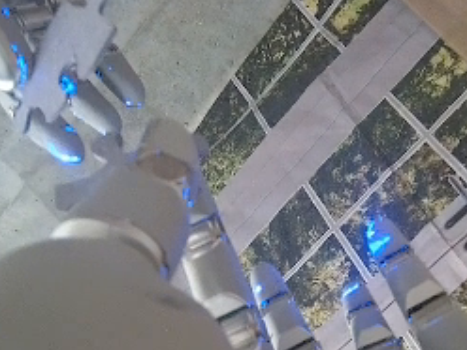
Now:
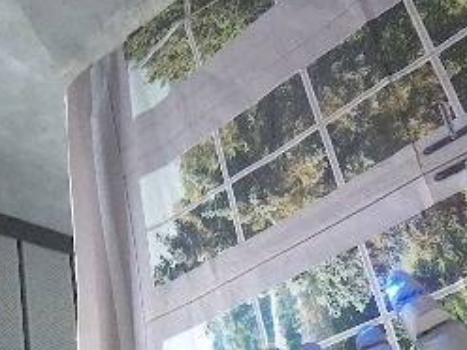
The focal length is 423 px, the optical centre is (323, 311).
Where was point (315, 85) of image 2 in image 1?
[320, 194]
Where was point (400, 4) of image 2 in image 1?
[383, 102]
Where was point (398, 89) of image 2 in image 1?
[402, 176]
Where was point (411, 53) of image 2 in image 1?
[406, 140]
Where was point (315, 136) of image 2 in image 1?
[331, 240]
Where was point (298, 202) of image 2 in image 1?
[329, 307]
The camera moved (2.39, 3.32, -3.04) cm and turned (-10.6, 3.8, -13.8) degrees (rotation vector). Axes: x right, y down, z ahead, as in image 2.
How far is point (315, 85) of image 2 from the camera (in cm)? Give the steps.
Match in image 1: (320, 194)
Lens distortion: small, but non-square pixels can throw off triangulation
Depth ≈ 72.6 cm
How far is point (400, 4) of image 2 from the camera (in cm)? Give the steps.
Match in image 1: (383, 102)
Lens distortion: small, but non-square pixels can throw off triangulation
Depth ≈ 68.5 cm
